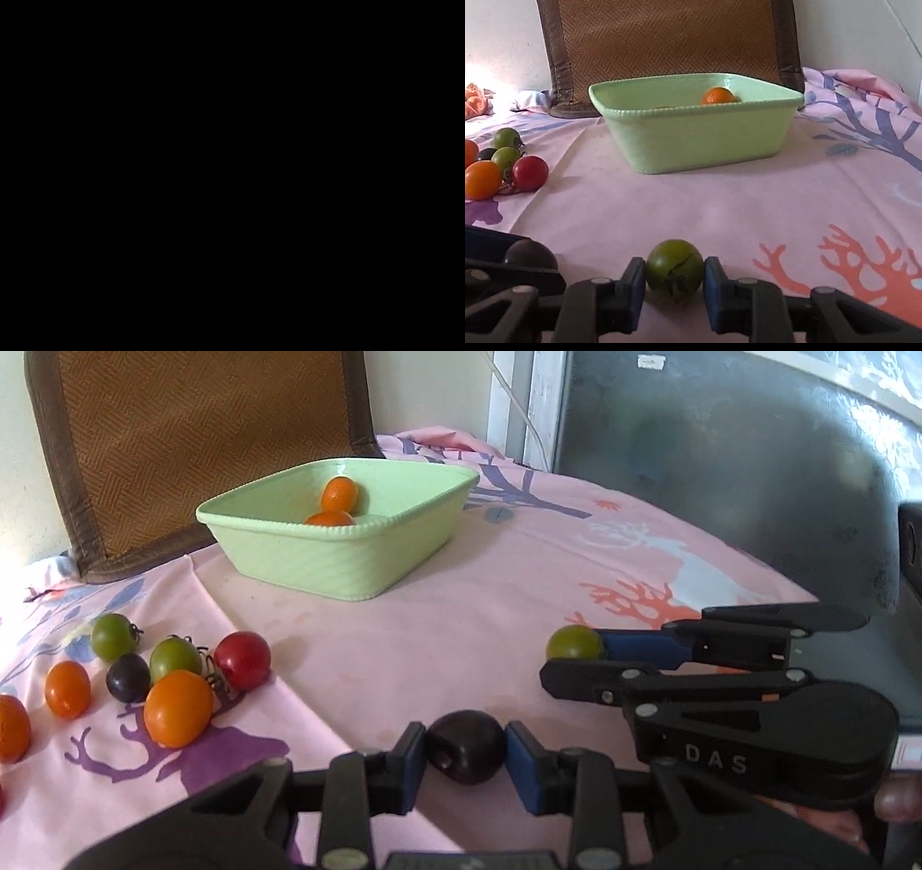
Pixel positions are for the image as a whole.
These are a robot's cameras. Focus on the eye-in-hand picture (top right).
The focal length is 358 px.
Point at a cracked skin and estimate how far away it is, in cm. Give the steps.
Pixel: (674, 268)
Edges: (663, 294), (687, 241)
Apparent size = sqrt((687 - 663)**2 + (294 - 241)**2) = 58 px
Physical size ~ 2.3 cm
Distance = focal length * physical size / apparent size = 358 * 2.3 / 58 = 14.2 cm
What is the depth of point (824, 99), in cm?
45.8
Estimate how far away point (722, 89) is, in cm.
37.9
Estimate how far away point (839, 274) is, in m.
0.164
